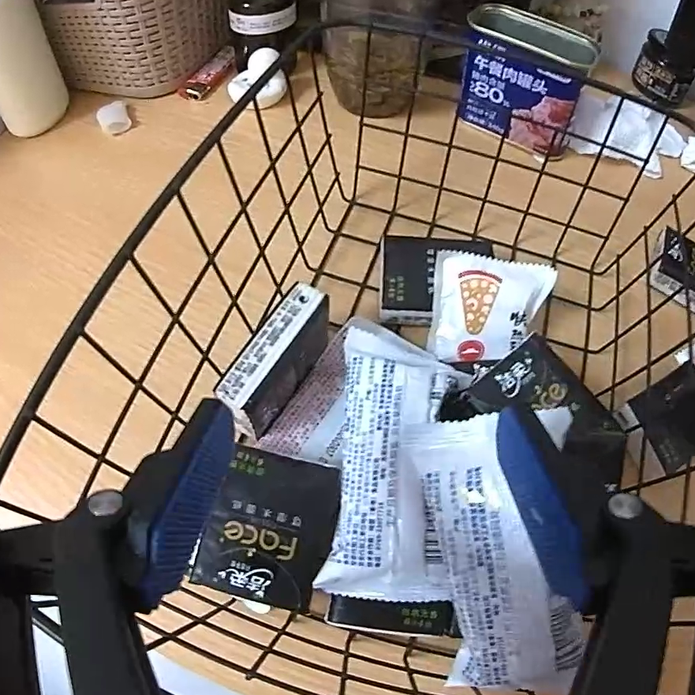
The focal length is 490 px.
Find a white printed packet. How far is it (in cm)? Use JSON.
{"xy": [487, 300], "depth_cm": 22.3}
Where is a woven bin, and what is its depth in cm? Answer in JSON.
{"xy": [137, 18], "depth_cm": 30.0}
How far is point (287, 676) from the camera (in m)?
0.156
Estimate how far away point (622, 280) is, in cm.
28.1
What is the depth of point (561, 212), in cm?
31.1
